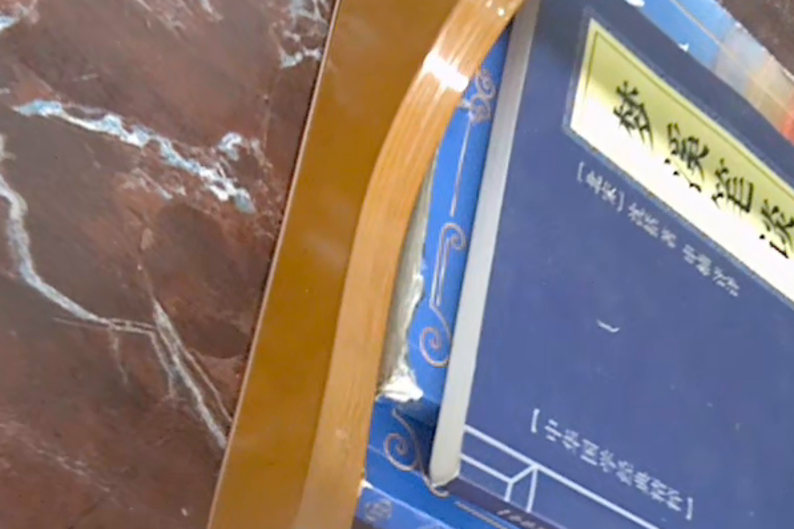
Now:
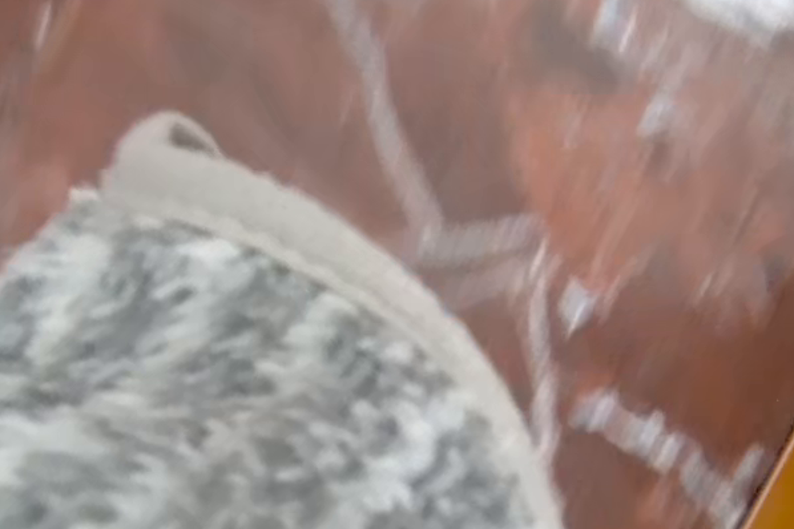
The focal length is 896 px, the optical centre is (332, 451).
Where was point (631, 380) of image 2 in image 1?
[77, 82]
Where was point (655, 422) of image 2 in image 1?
[114, 114]
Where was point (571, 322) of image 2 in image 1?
out of view
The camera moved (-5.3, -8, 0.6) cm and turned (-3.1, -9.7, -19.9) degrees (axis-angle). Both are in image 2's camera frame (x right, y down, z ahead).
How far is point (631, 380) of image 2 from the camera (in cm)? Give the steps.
In image 1: (77, 82)
Lens distortion: small, but non-square pixels can throw off triangulation
Depth ≈ 18.6 cm
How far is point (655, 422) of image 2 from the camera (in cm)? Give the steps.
In image 1: (114, 114)
Lens distortion: small, but non-square pixels can throw off triangulation
Depth ≈ 18.8 cm
